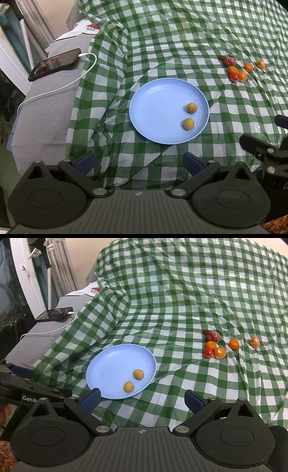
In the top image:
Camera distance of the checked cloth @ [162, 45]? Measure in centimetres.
50.1 cm.
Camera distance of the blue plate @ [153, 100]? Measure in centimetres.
35.6 cm.
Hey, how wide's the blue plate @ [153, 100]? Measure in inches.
7.8 in.
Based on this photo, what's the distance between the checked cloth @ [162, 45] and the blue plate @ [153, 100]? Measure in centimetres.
30.9 cm.
